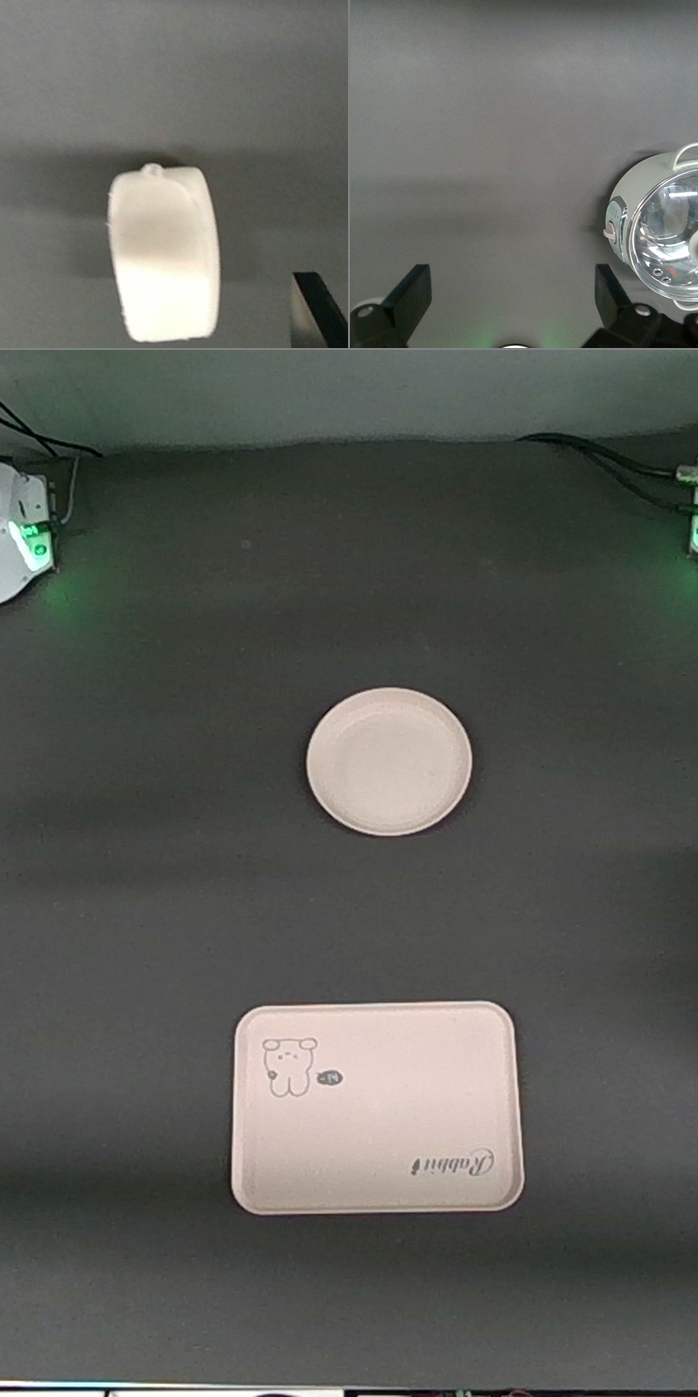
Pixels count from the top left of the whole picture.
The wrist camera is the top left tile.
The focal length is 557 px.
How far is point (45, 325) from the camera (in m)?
0.26
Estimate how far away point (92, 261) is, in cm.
23.9
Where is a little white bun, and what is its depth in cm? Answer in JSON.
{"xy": [163, 255], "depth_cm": 19.8}
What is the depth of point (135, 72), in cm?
19.9
